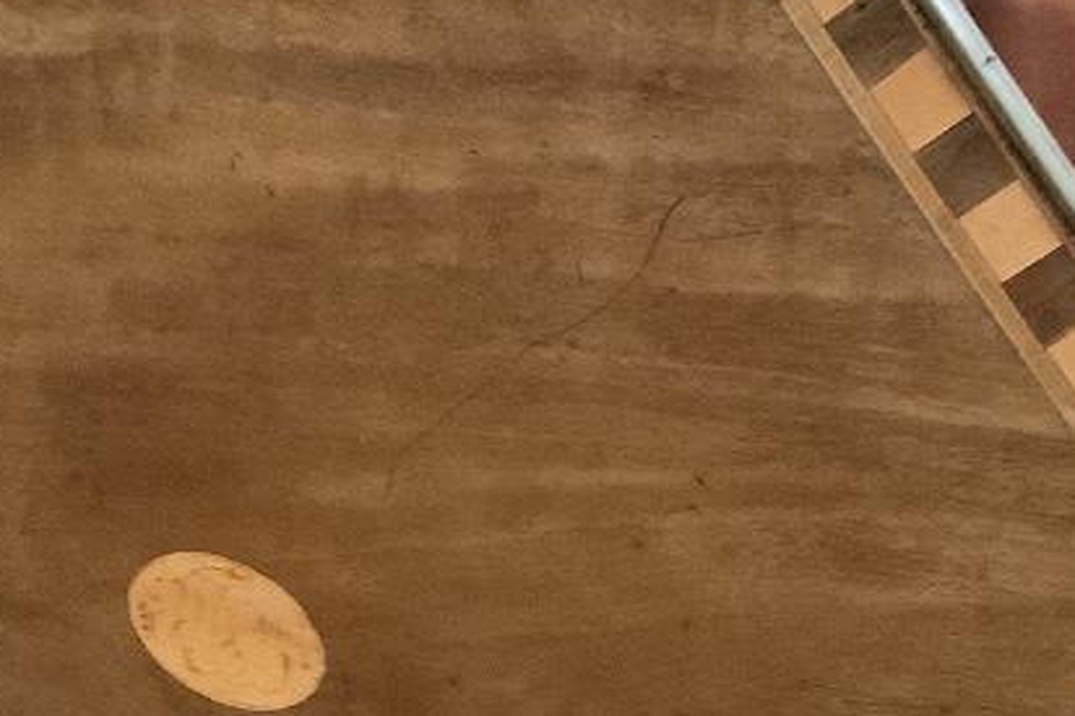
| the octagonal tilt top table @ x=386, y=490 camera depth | 6.4 ft. |
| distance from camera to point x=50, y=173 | 6.5 ft. |
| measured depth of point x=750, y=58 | 5.8 ft. |
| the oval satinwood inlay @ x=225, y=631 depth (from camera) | 6.8 ft. |
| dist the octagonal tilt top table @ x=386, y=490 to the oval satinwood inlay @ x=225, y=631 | 0.5 ft. |
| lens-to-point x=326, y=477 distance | 6.5 ft. |
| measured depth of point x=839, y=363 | 5.9 ft. |
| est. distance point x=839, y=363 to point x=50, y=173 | 1.6 ft. |
